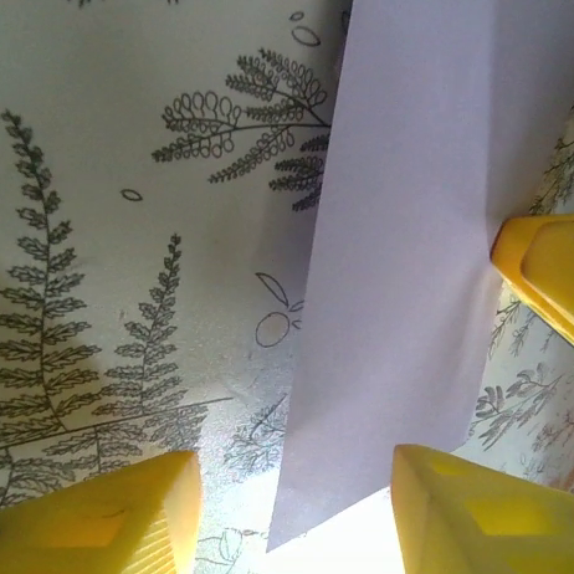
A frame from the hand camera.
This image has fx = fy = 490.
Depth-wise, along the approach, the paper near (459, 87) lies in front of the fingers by 1.9 inches.
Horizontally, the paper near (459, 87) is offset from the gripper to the right.
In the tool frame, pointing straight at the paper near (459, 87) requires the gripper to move up.
